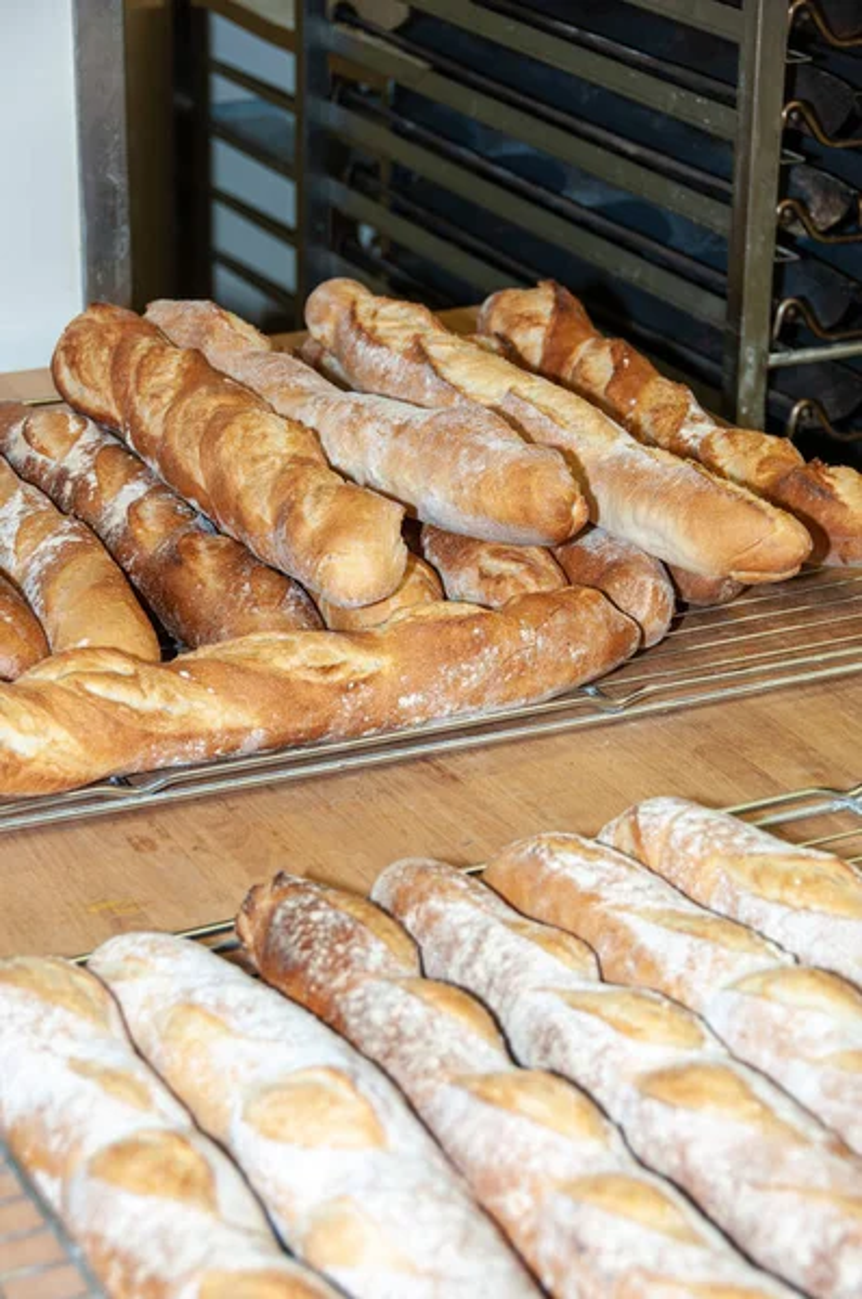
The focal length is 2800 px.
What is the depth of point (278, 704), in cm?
185.5
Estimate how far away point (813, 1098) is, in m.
1.50
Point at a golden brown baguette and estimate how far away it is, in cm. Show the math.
Pixel: (570, 427)
Edge pixels: (310, 297), (795, 570)
Apparent span = sqrt((795 - 310)^2 + (570 - 297)^2) = 557 px
Actual span: about 41.0 cm
Distance = focal length * actual span / apparent span = 2800 * 41.0 / 557 = 206.1 cm
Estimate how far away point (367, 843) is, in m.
1.80
